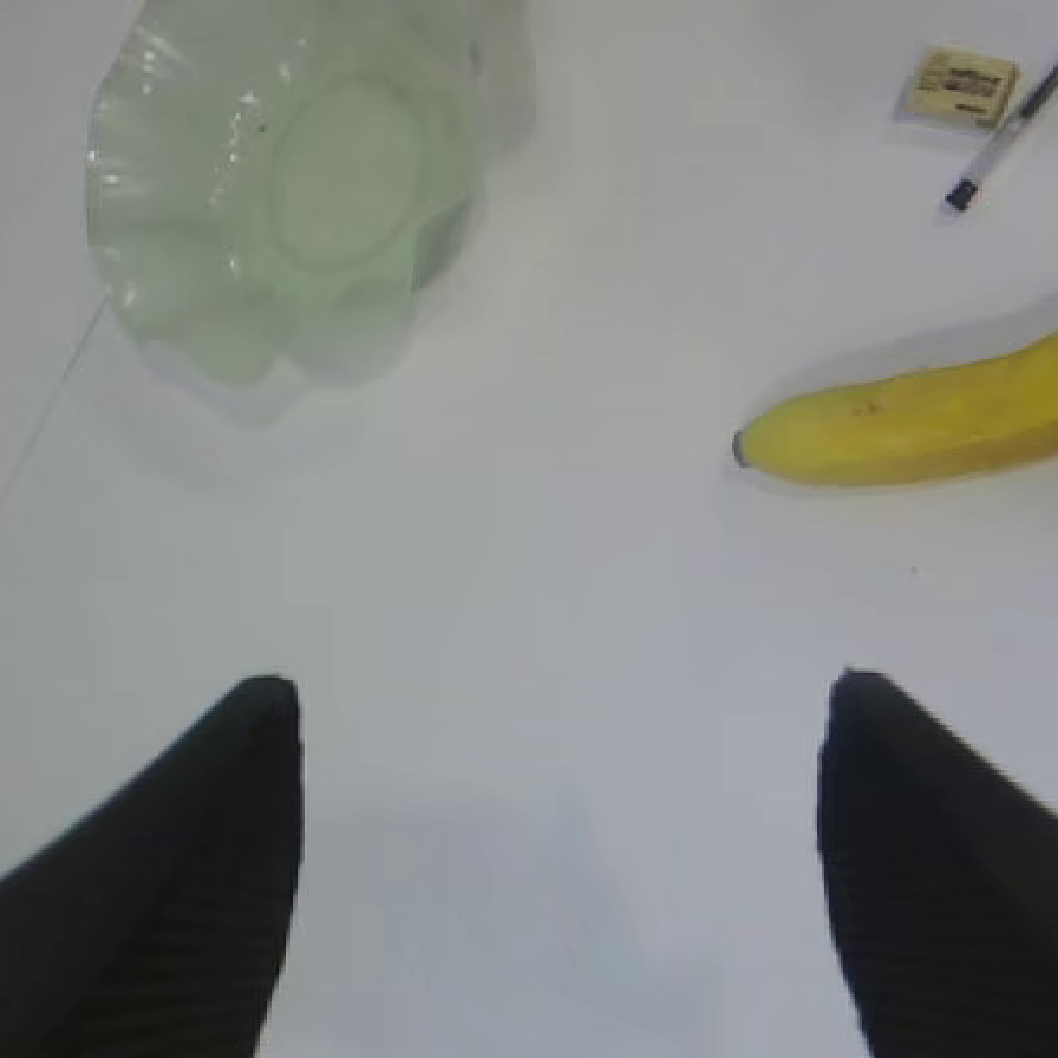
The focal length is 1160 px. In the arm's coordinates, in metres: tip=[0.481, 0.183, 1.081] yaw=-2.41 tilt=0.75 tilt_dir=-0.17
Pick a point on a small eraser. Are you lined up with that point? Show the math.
Small eraser: pixel (959, 86)
Going straight down, the gripper lands at: (1019, 716)
Offset right in the picture ~ -0.002 m
Offset up in the picture ~ 0.215 m
Picture right, in the arm's axes = (cos(yaw), sin(yaw)) = (cos(-2.41), sin(-2.41)) = (-0.744, -0.668)
Picture up, in the arm's axes = (-sin(yaw), cos(yaw)) = (0.668, -0.744)
Move = offset right * picture right + offset up * picture up = -0.002 * (-0.744, -0.668) + 0.215 * (0.668, -0.744) = (0.145, -0.159) m
Target = tip + move = (0.481, 0.183) + (0.145, -0.159) = (0.626, 0.024) m
Length of the move = sqrt(0.145**2 + (-0.159)**2) = 0.215 m
Lined up (within 0.02 m)? 0.215 >= 0.02, so no
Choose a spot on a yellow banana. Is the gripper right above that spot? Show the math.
Yellow banana: pixel (1033, 364)
Going straight down, the gripper lands at: (1019, 716)
Offset right in the picture ~ 0.018 m
Offset up in the picture ~ 0.106 m
Picture right, in the arm's axes = (cos(yaw), sin(yaw)) = (cos(-2.41), sin(-2.41)) = (-0.744, -0.668)
Picture up, in the arm's axes = (-sin(yaw), cos(yaw)) = (0.668, -0.744)
Move = offset right * picture right + offset up * picture up = 0.018 * (-0.744, -0.668) + 0.106 * (0.668, -0.744) = (0.057, -0.091) m
Target = tip + move = (0.481, 0.183) + (0.057, -0.091) = (0.538, 0.092) m
Length of the move = sqrt(0.057**2 + (-0.091)**2) = 0.107 m
Lined up (within 0.02 m)? 0.107 >= 0.02, so no
